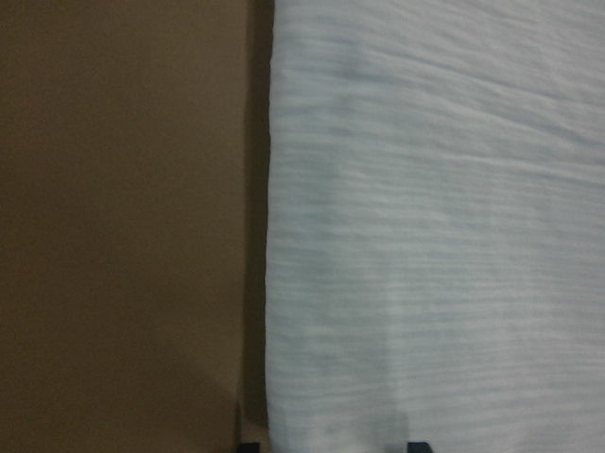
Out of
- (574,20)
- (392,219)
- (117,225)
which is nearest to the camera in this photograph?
(117,225)

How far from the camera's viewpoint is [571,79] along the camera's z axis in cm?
18.4

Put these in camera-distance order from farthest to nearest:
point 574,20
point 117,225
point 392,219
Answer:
point 574,20 > point 392,219 > point 117,225

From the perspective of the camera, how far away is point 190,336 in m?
0.144

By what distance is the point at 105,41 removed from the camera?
13.4 cm

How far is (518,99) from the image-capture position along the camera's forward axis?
0.176m

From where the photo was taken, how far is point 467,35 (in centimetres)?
16.8

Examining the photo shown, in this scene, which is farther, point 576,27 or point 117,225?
point 576,27

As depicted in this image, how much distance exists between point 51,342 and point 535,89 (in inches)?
7.83

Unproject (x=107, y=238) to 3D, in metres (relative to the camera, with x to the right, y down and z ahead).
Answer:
(-0.061, 0.003, 0.136)

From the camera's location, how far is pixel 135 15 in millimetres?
136

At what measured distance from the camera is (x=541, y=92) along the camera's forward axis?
179 mm

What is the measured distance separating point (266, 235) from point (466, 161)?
8.3 cm

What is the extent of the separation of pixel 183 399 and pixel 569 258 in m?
0.164

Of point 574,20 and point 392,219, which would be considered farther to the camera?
point 574,20

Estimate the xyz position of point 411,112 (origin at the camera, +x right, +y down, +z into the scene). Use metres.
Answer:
(0.040, -0.043, 0.161)

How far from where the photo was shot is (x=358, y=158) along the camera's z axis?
0.507ft

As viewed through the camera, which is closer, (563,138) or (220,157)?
(220,157)

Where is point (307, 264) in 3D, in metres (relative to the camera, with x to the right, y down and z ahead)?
(0.002, 0.012, 0.150)

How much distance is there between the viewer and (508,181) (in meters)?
0.177

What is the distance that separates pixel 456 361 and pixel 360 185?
0.254 feet

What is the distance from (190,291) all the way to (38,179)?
5.6cm

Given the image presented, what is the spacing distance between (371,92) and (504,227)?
7.8 centimetres
